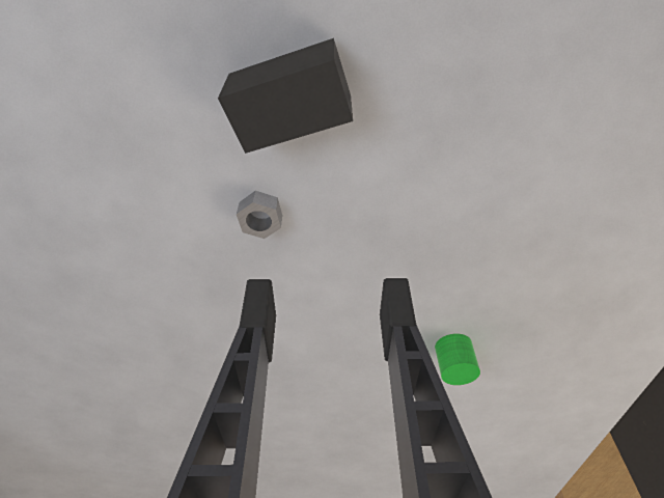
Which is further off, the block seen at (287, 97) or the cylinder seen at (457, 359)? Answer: the cylinder
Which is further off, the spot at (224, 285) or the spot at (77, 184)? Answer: the spot at (224, 285)
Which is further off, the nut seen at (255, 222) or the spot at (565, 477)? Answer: the spot at (565, 477)
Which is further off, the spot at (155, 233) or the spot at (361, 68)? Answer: the spot at (155, 233)
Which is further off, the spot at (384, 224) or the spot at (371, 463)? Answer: the spot at (371, 463)
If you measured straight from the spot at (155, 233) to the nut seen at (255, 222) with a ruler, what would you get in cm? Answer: about 7.3 cm
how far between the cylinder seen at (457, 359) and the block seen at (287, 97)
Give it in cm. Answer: about 25.4 cm
